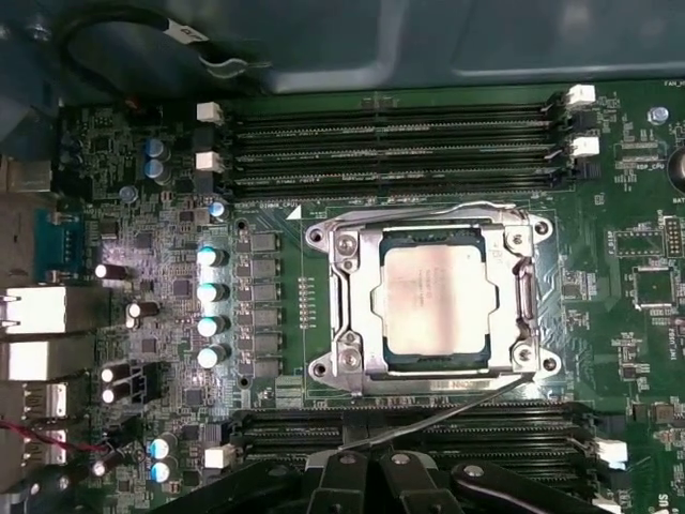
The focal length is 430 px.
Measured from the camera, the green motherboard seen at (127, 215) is 18.4 centimeters away.
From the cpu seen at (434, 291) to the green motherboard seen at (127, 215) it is 13.4 centimeters.
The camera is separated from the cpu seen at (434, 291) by 16.9 centimeters.
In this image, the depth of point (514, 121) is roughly 17.8 centimeters.
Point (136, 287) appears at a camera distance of 18.1 centimeters.
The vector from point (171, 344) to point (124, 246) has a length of 4.7 centimeters.
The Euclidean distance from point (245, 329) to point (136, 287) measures 5.1 centimeters.
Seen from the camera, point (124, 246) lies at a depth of 18.3 centimeters.
